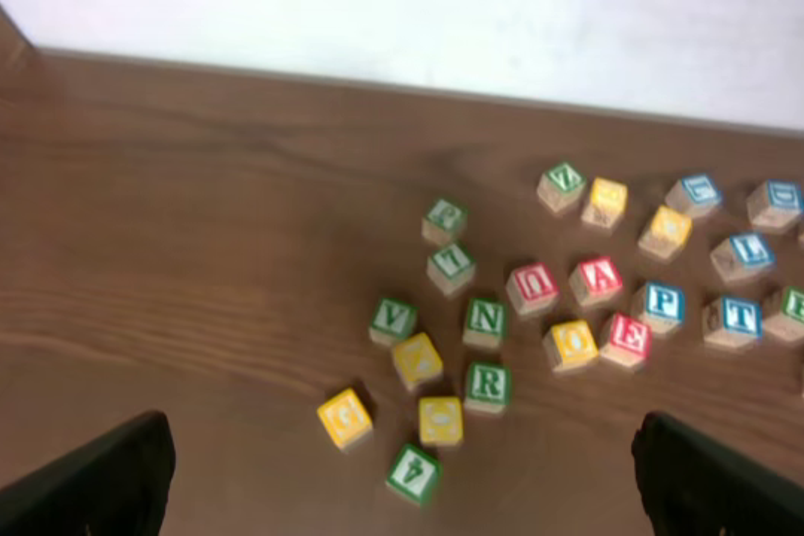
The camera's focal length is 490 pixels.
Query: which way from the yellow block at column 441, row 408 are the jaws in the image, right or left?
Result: Left.
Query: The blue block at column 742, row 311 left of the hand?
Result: No.
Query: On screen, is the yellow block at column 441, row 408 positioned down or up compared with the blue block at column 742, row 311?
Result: Down.
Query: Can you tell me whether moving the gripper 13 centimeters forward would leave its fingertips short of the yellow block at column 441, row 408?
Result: Yes.
